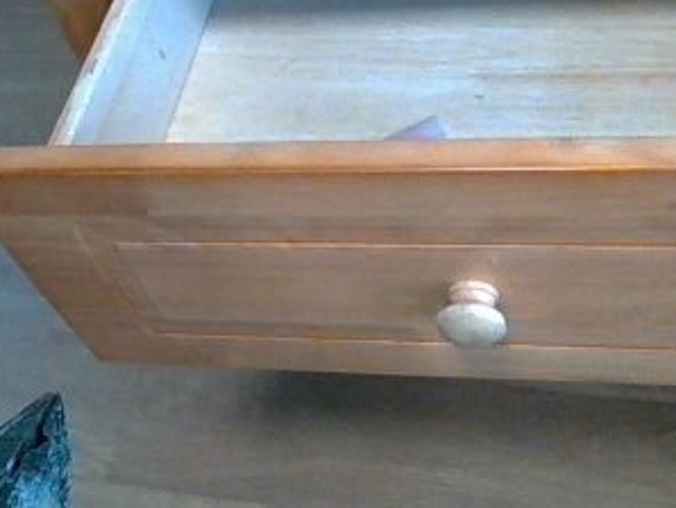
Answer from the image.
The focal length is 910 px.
Query: Compute the depth of point 3,182 in camera coordinates. In cm, please.
Result: 32.5 cm
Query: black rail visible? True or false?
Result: false
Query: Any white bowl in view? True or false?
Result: false
Query: Find the drawer. Give the pixel, then the depth in cm.
Result: 305,273, 34.0 cm
